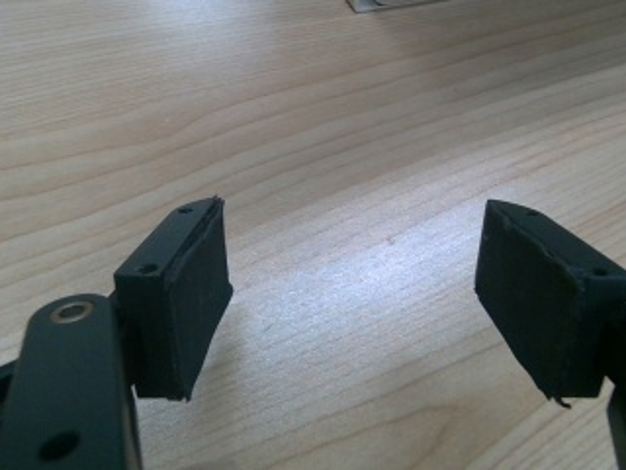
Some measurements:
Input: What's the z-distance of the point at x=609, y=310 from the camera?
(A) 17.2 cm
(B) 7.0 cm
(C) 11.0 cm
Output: B
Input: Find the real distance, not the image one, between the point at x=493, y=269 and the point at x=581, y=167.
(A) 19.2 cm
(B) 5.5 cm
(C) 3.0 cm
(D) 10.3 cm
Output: D
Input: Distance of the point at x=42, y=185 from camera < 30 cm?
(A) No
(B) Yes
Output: B
